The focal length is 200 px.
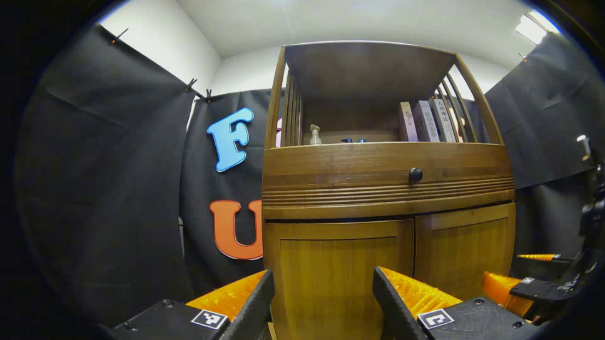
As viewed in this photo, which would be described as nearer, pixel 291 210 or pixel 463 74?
pixel 291 210

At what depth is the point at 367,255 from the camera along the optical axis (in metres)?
0.295

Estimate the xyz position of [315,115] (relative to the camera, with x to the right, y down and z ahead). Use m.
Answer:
(0.052, -0.273, 0.846)

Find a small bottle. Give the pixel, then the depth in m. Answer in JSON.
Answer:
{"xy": [314, 135], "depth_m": 0.756}

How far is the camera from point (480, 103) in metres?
0.359

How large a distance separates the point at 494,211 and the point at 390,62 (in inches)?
23.97

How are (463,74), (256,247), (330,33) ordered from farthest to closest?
(330,33) > (256,247) > (463,74)

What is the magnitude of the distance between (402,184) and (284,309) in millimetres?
356

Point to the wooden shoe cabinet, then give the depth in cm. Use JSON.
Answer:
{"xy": [387, 193], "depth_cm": 31.3}

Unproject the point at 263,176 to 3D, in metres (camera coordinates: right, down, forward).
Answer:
(-0.073, 0.013, 0.363)

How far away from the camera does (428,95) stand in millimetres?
674

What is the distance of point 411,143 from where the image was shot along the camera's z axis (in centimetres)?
33.2

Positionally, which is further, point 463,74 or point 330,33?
point 330,33

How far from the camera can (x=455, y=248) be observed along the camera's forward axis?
0.266m

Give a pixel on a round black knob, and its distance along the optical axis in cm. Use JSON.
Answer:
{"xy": [415, 174], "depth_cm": 30.4}

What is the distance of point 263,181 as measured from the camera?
0.359 meters

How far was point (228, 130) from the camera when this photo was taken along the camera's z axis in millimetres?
968

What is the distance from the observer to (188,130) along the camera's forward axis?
921mm

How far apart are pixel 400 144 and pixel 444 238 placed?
21.8 centimetres

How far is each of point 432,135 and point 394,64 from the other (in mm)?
317
